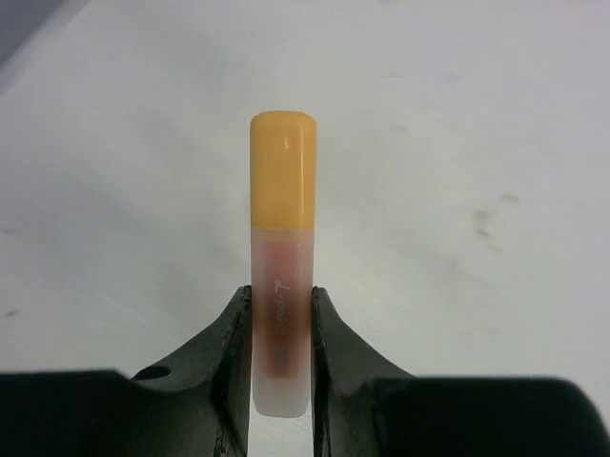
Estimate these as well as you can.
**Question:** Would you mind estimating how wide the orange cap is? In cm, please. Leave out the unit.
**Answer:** 2.2

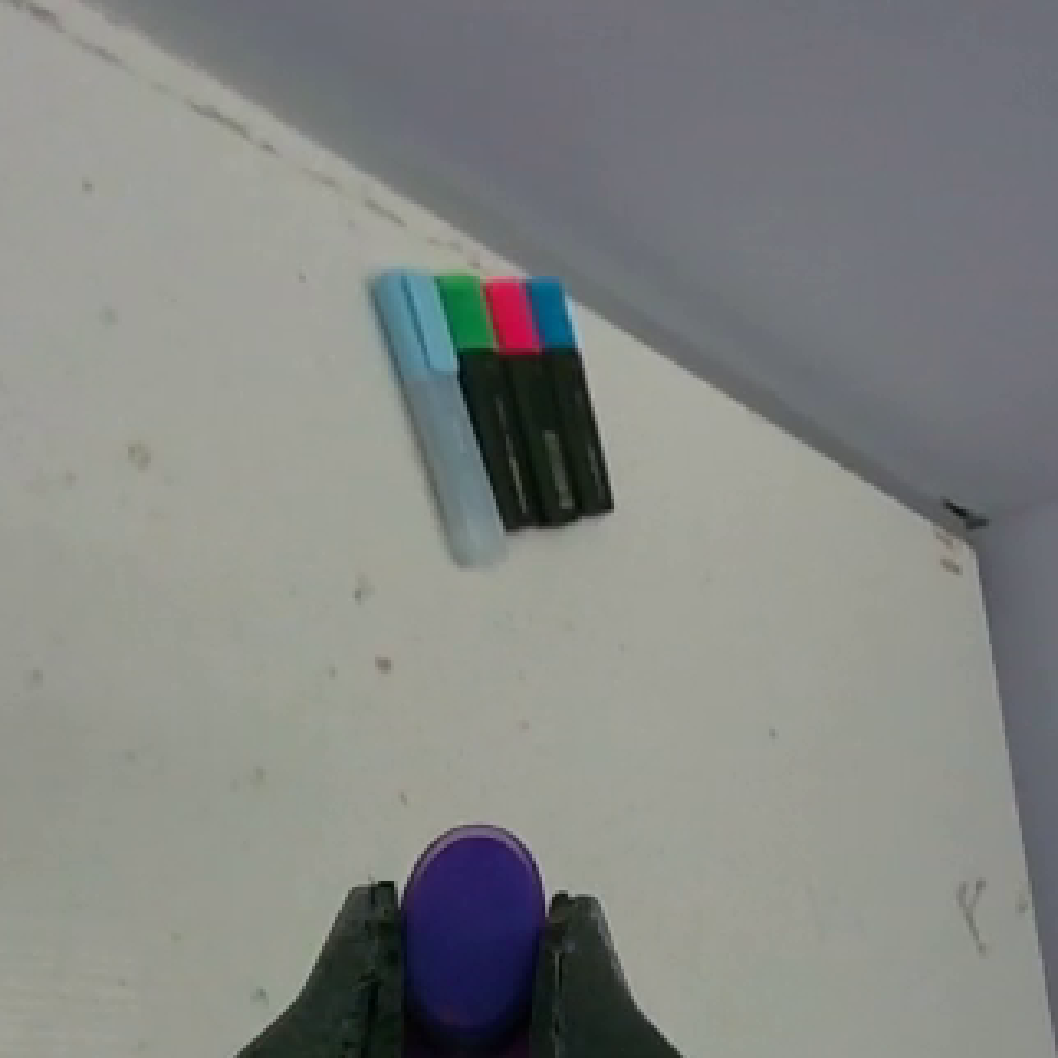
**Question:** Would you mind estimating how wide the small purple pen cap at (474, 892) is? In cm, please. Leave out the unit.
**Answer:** 1.3

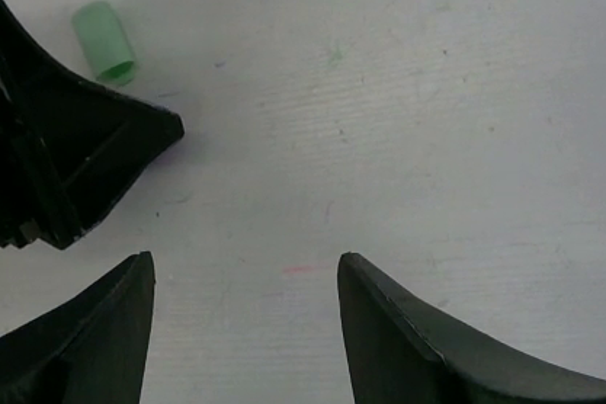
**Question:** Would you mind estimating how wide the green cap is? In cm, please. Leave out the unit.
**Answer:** 2.3

